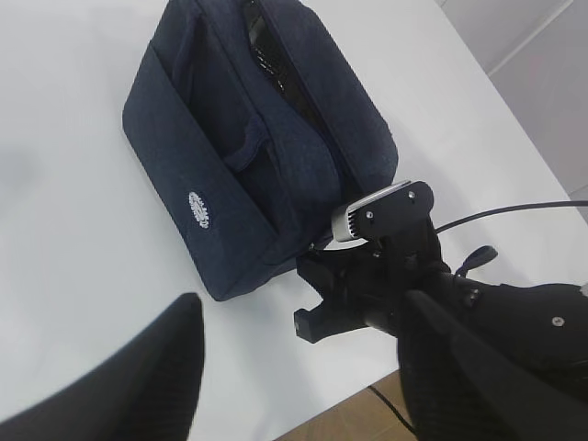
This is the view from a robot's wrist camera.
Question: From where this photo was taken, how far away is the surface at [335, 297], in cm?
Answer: The camera is 30.8 cm from the surface at [335, 297].

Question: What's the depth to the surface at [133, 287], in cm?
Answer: It's roughly 39.5 cm from the lens.

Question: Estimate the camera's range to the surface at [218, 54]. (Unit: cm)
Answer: Its depth is about 31.7 cm.

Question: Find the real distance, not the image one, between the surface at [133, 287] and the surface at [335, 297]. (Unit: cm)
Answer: It comes to 18.9 cm.

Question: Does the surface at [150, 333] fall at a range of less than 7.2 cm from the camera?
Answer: No

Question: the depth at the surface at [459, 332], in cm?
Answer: Around 9.5 cm.

